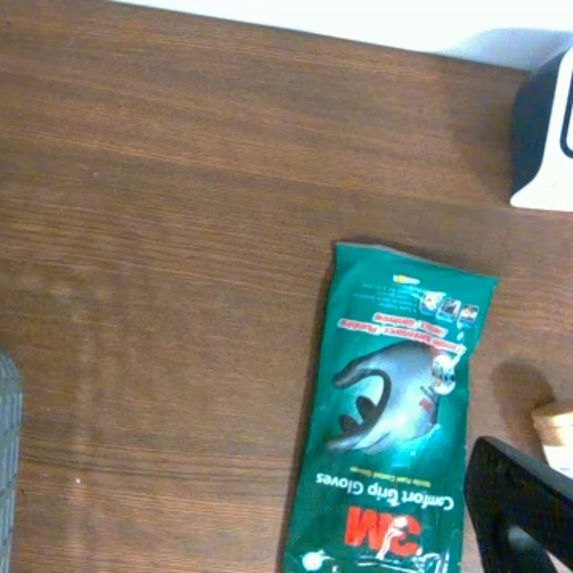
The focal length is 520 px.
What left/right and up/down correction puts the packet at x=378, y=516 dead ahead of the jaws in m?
right by 0.130; down by 0.270
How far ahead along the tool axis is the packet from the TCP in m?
0.216
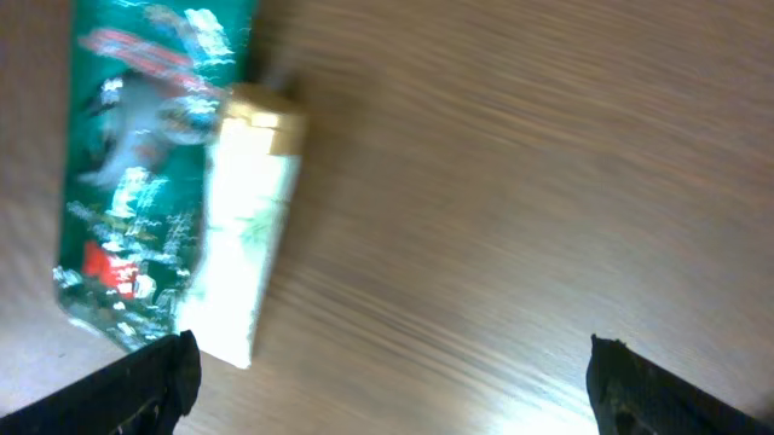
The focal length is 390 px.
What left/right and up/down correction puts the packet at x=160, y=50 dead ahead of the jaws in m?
left by 0.142; up by 0.065
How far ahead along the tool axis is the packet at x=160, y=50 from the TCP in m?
0.194
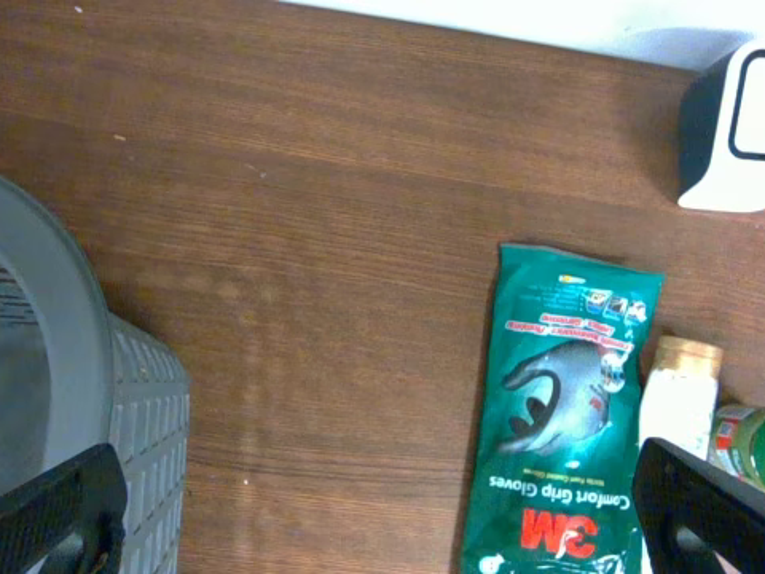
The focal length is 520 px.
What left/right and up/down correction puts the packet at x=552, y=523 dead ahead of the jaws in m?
right by 0.133; down by 0.271
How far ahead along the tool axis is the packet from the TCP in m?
0.211
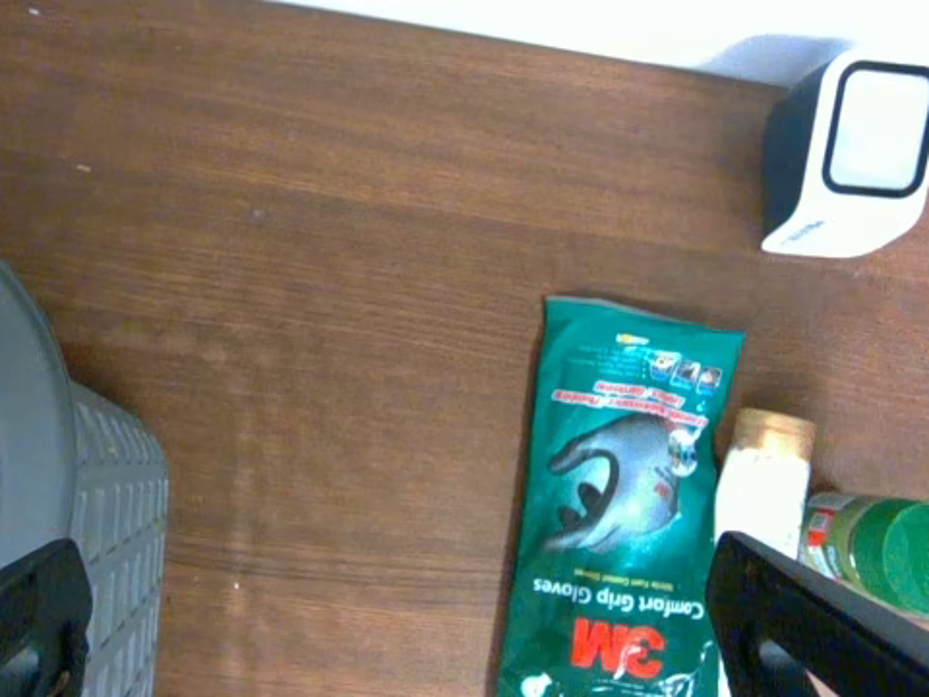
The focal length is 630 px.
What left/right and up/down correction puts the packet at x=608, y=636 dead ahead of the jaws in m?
right by 0.133; down by 0.271
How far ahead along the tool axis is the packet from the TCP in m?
0.211
